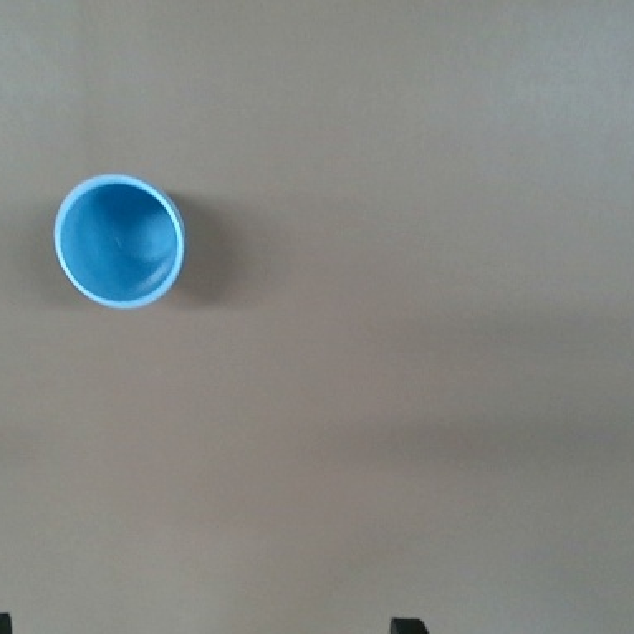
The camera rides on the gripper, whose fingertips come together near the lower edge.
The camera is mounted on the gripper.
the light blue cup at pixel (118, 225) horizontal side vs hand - Left
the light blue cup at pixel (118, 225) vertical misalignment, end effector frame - 0.151 meters up
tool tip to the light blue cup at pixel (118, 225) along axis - 0.335 meters
